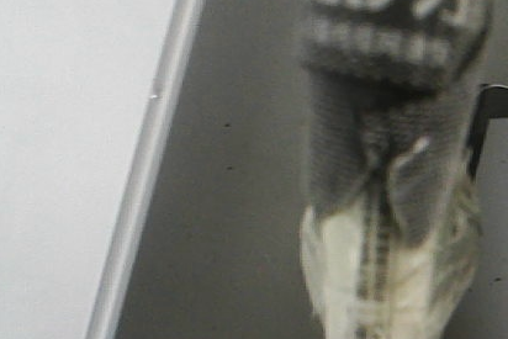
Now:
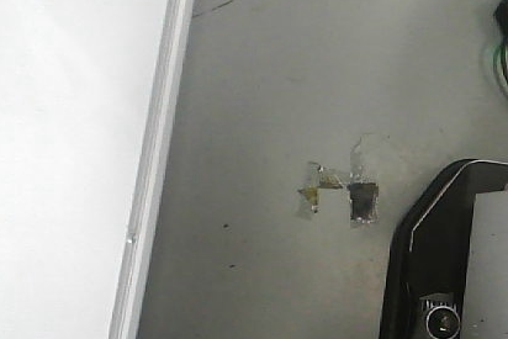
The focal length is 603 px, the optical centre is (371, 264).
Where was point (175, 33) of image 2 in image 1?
out of view
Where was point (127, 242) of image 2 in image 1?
[151, 97]
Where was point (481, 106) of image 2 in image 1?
[504, 29]
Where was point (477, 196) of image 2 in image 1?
[491, 121]
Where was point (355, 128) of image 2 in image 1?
hidden
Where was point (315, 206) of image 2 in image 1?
hidden
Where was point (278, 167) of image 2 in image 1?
[287, 67]
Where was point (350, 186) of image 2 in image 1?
hidden
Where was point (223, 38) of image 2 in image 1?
out of view
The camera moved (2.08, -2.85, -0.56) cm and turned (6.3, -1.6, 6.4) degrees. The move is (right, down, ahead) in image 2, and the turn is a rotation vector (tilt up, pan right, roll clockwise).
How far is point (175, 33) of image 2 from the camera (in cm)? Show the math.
Same point in image 1: out of view, so can't triangulate
Depth by eye: about 35.3 cm
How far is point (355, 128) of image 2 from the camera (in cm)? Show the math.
Same point in image 1: hidden, so can't triangulate
Depth by eye: about 104.0 cm
